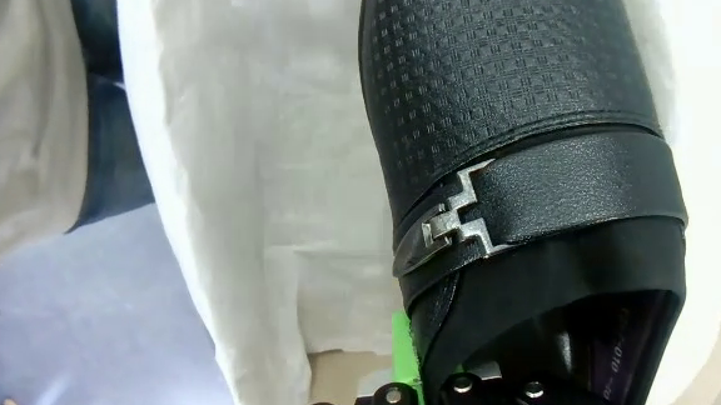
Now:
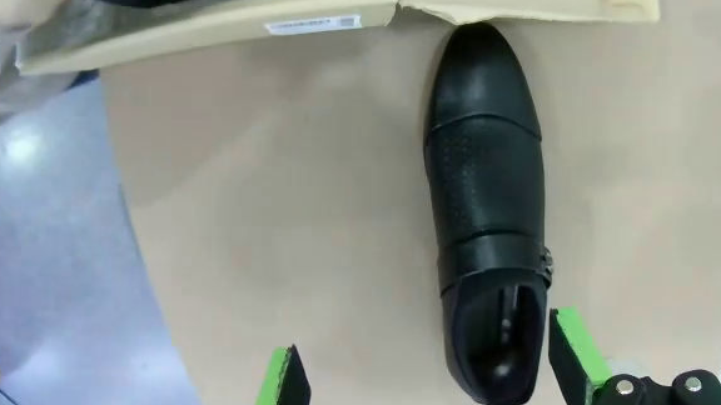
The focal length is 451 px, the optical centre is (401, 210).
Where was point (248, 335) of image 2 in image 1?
out of view
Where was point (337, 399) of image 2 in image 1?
out of view
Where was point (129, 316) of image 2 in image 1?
[192, 398]
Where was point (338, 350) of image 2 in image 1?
out of view
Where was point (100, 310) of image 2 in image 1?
[162, 392]
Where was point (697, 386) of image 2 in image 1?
on the gripper
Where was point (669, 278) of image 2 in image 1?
out of view
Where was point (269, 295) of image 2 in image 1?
out of view
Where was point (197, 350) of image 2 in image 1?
out of view
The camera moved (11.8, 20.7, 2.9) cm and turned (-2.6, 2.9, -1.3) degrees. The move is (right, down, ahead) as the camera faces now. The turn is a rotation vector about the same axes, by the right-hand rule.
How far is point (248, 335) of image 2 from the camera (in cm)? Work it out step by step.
In image 1: out of view, so can't triangulate
Estimated depth ≈ 36.7 cm
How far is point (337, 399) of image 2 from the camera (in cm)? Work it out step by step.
In image 1: out of view, so can't triangulate
Estimated depth ≈ 39.8 cm
